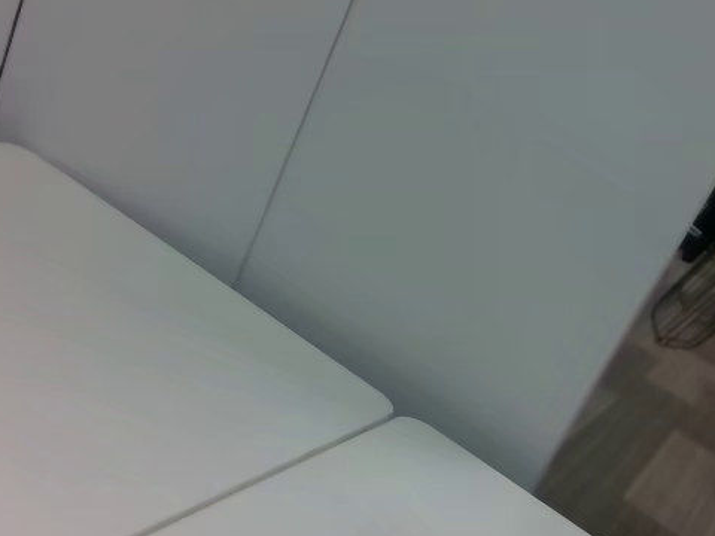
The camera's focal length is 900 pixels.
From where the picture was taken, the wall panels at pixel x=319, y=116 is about 947 millimetres away.
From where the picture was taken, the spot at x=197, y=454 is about 660 millimetres away.
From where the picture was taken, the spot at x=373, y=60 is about 913 millimetres away.
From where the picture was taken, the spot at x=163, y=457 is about 638 millimetres away.
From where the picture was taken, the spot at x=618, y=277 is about 844 millimetres away.
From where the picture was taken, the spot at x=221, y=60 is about 986 millimetres away.
